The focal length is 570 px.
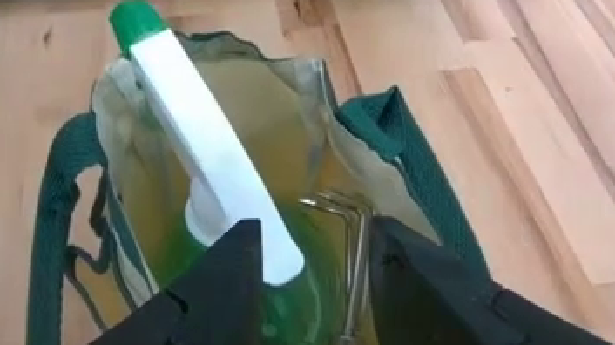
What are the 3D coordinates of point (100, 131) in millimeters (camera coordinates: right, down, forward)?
(-69, -14, 183)

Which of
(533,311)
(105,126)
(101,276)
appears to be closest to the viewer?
(533,311)

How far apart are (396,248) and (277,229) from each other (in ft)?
0.23

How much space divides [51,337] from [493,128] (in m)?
0.31

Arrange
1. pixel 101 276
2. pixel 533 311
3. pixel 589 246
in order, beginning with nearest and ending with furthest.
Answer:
pixel 533 311, pixel 101 276, pixel 589 246

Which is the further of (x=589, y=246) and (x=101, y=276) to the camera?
(x=589, y=246)

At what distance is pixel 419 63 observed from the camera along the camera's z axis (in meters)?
0.43

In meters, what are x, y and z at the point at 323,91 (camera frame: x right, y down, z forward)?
(0.005, -0.030, 0.209)

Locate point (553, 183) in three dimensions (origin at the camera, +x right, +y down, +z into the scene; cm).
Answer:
(15.7, 0.7, 37.6)

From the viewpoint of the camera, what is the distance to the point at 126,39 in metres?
0.16

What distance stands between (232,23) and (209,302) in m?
0.40

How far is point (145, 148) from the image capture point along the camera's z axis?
7.45 inches

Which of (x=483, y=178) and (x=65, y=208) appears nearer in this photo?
(x=65, y=208)

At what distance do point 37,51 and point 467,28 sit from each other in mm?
337

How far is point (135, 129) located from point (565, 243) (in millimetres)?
273

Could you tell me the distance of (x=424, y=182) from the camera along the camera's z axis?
0.20m

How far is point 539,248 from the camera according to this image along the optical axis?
0.35m

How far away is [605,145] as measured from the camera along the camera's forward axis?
39.8 centimetres

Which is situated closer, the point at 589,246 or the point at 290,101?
the point at 290,101

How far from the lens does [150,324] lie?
64 mm

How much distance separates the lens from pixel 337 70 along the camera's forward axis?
1.380 ft

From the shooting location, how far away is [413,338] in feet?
0.28

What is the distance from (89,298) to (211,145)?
0.290ft
